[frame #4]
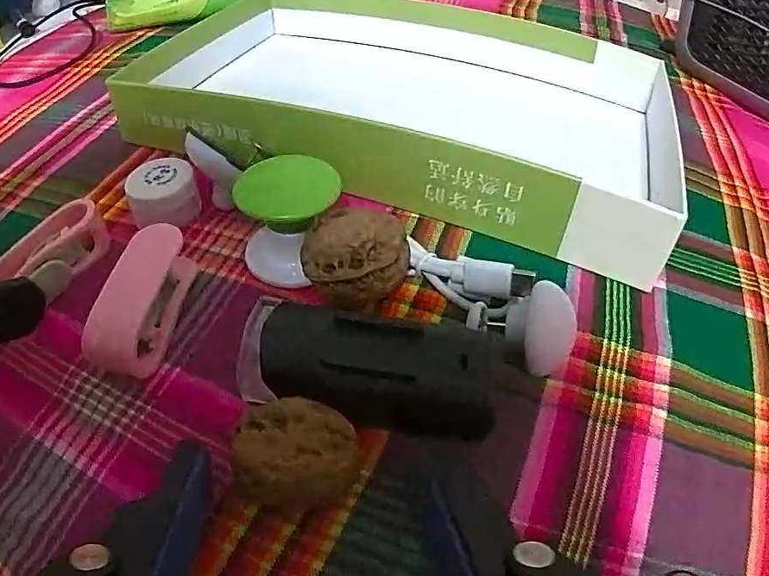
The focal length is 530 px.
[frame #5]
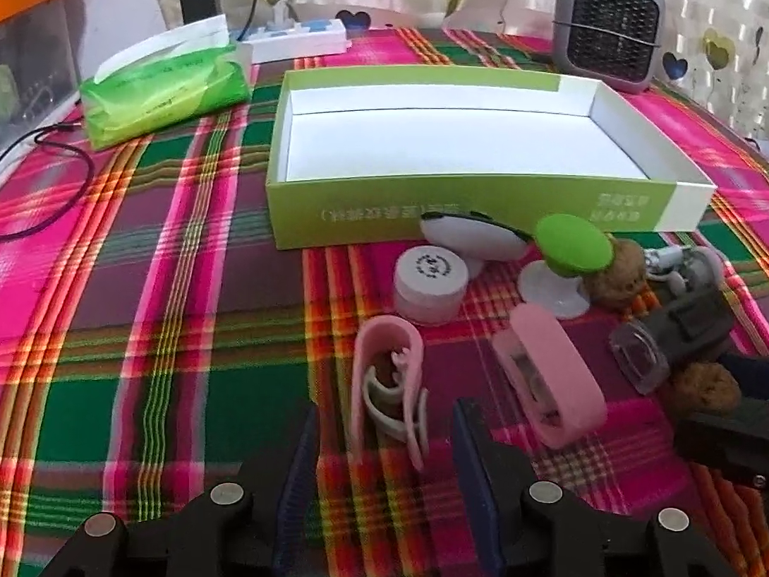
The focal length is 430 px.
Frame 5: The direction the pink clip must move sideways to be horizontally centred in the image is left.
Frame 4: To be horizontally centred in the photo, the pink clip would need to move right.
